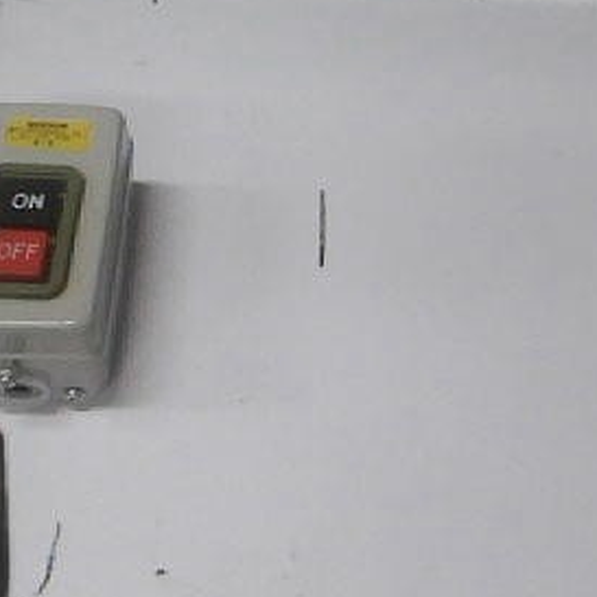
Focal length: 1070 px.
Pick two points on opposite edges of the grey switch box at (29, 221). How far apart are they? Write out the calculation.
Physical size ≈ 10.5 cm
Opposite edges: (7, 405), (44, 105)
Size in the image = √((44 - 7)² + (405 - 105)²) = 302 px
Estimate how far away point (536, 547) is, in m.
0.348
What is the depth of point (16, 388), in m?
0.358
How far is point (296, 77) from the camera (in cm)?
47.8
